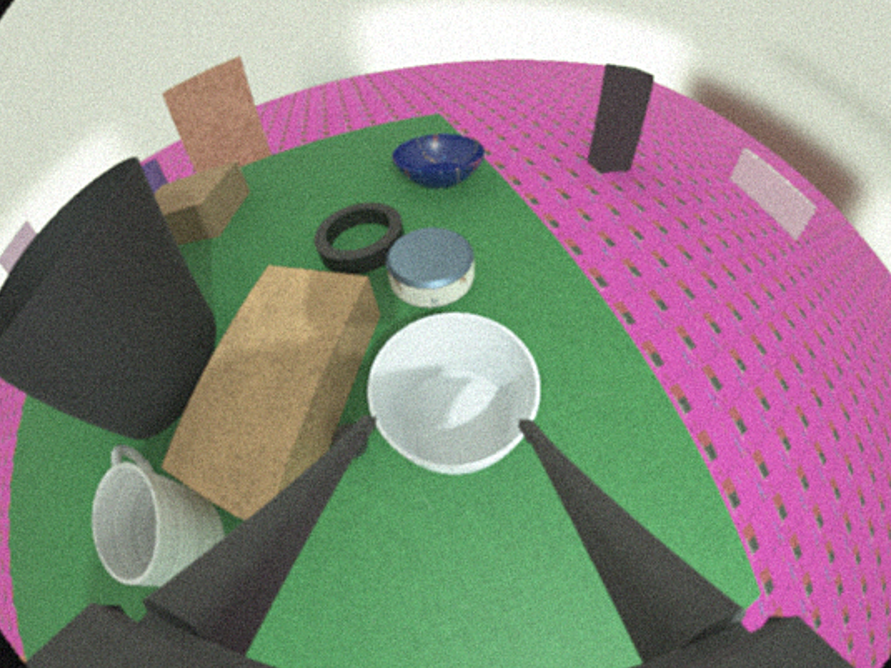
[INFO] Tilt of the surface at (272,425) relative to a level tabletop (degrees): 0
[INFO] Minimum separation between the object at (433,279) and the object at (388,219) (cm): 1.1
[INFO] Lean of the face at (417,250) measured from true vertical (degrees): 90
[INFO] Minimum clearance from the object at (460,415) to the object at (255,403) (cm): 4.0
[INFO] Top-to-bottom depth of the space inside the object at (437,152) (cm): 3.9
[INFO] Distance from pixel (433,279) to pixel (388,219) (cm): 12.4
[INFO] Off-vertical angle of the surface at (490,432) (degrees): 90
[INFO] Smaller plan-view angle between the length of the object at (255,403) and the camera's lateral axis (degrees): 77
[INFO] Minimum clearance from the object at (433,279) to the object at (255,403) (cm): 2.5
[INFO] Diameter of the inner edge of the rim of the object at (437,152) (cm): 12.8
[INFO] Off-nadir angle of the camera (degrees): 34
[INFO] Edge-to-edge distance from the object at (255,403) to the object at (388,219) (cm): 4.5
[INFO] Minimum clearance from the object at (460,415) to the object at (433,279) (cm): 6.1
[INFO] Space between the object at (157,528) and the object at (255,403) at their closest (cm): 0.7
